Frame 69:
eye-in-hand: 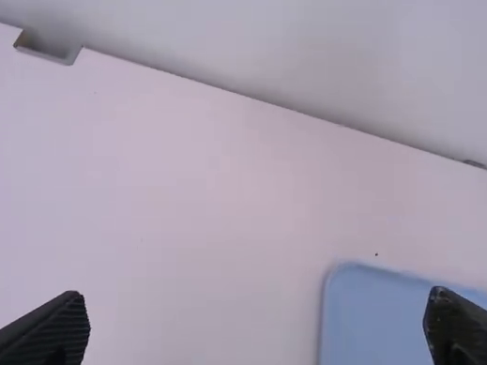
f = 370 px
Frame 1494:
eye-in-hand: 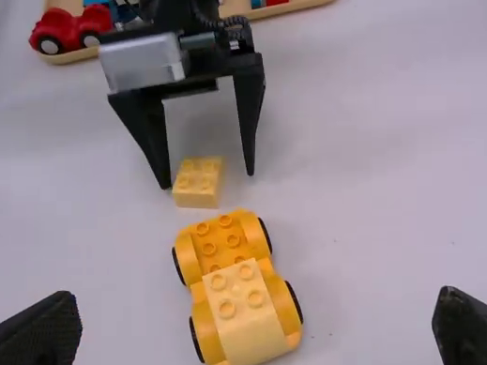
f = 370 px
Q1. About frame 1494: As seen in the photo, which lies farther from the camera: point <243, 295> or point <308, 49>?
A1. point <308, 49>

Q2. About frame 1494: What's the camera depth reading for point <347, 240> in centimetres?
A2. 25.2 cm

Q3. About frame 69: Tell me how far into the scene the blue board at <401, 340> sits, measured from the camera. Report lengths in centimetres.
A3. 36.5 cm

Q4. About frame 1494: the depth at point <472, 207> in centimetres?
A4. 25.7 cm

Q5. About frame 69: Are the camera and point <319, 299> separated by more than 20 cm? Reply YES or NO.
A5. YES

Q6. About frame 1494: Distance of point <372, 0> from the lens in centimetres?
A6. 44.4 cm

